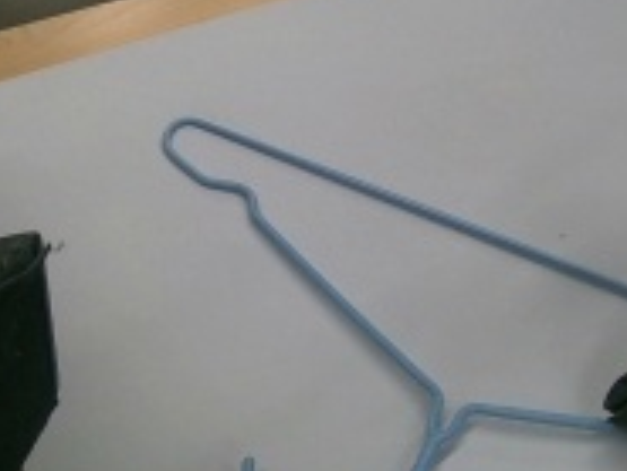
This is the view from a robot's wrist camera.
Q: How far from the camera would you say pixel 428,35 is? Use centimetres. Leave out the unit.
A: 48.9
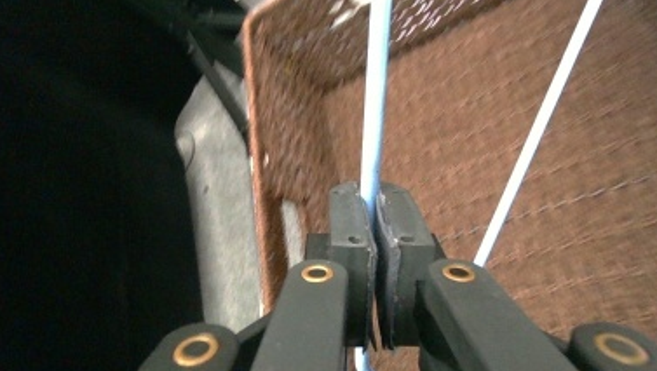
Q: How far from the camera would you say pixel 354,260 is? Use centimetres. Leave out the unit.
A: 7.9
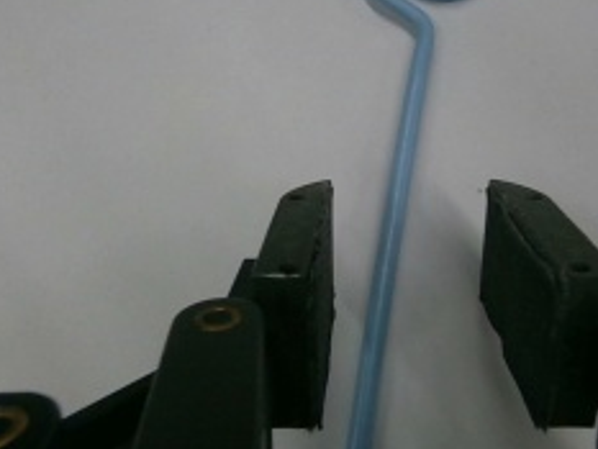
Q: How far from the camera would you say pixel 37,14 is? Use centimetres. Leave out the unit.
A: 15.2
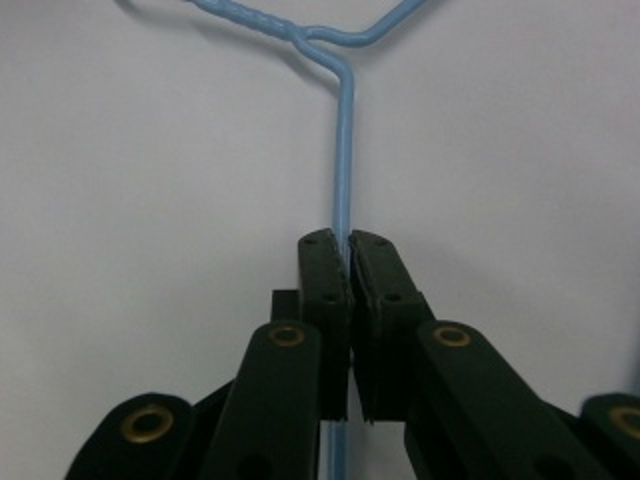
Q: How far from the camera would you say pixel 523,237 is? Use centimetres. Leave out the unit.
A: 11.6
